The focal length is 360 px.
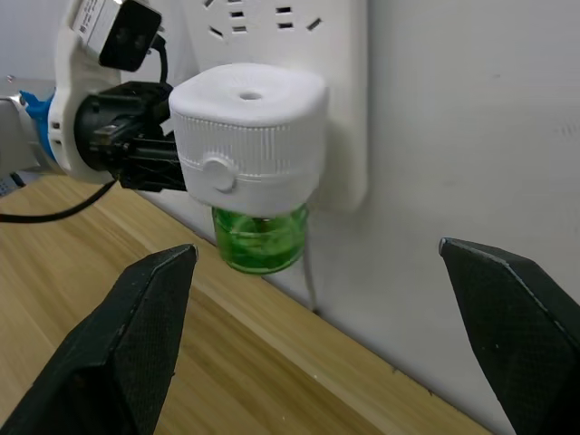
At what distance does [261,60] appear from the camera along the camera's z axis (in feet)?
0.612

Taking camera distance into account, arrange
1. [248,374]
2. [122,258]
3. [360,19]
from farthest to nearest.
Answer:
[122,258], [248,374], [360,19]

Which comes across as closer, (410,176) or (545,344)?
(545,344)

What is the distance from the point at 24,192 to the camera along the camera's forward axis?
21.34 inches

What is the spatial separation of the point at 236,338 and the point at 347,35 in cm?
28.5

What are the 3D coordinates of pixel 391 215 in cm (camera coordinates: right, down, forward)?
(6.5, 0.0, 23.0)

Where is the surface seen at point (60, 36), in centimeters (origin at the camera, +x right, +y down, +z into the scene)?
(-12.4, -9.6, 18.7)

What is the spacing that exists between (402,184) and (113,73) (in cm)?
18.9

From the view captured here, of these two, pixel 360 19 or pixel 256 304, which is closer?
pixel 360 19

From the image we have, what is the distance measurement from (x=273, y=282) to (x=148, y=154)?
24.2 centimetres

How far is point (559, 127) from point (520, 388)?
12.5cm

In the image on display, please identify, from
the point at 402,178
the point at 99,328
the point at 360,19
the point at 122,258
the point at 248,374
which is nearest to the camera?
the point at 99,328

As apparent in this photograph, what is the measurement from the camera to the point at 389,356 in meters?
0.333

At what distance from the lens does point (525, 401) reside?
0.068 metres

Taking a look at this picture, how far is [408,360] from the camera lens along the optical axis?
317 millimetres

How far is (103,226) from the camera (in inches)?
18.72

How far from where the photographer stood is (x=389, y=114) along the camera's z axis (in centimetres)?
19.0

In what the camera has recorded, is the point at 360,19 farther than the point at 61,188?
No

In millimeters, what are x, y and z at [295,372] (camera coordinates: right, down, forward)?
(4, 143, 320)

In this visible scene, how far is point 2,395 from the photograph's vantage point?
32.0 cm

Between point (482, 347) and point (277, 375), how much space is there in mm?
268

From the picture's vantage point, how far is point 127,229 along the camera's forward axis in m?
0.467

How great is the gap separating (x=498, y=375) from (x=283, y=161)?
0.287ft
